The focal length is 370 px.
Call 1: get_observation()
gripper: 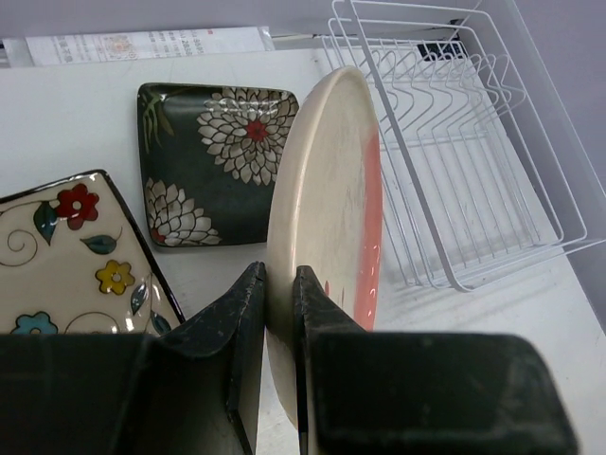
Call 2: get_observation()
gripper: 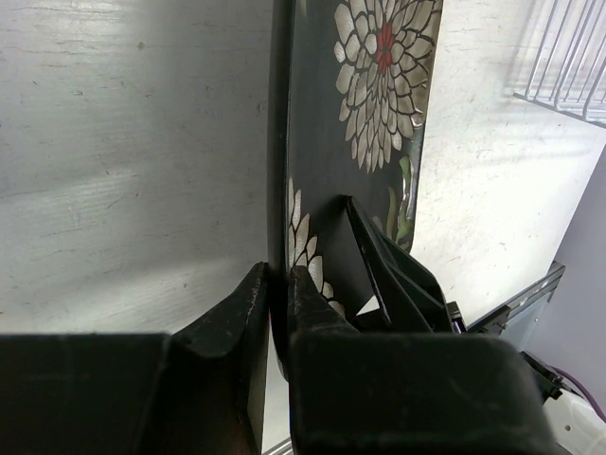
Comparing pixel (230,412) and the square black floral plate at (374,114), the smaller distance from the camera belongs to pixel (230,412).
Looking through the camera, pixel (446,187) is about 364 mm away.
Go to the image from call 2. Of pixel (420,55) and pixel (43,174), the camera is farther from pixel (420,55).
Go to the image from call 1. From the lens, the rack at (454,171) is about 577 mm away.
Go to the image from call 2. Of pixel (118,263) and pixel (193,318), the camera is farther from pixel (193,318).
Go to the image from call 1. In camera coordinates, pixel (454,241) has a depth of 537 mm.
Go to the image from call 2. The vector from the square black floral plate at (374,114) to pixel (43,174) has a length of 175 mm.
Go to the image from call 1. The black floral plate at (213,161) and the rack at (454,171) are 373 mm apart.
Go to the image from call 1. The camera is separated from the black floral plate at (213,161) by 432 mm.
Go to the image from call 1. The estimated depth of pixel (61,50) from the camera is 425 mm.
